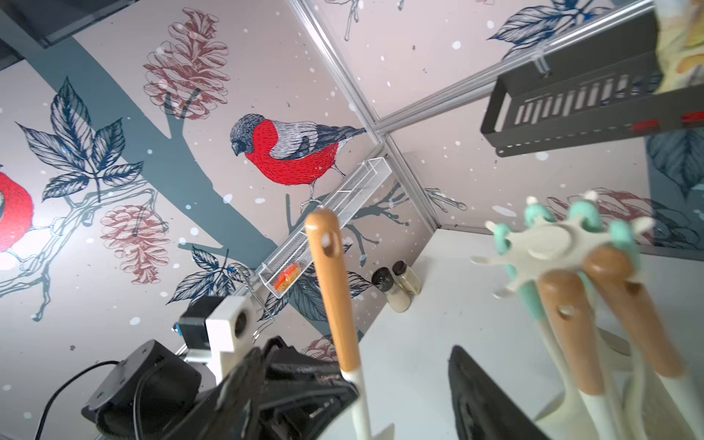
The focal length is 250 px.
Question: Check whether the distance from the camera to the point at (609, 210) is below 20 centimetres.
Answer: no

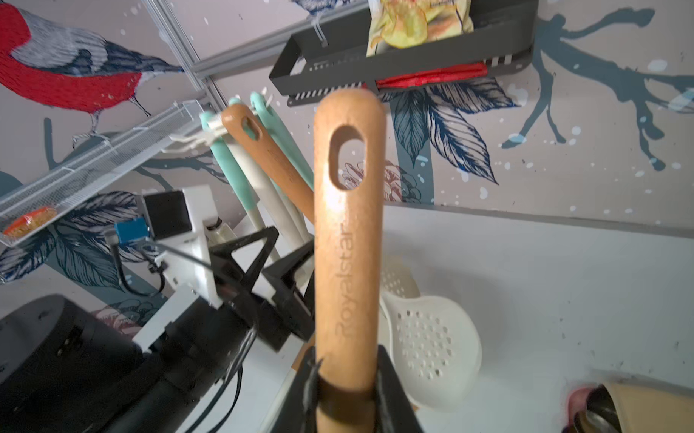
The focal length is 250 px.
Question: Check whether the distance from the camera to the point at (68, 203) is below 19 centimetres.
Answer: no

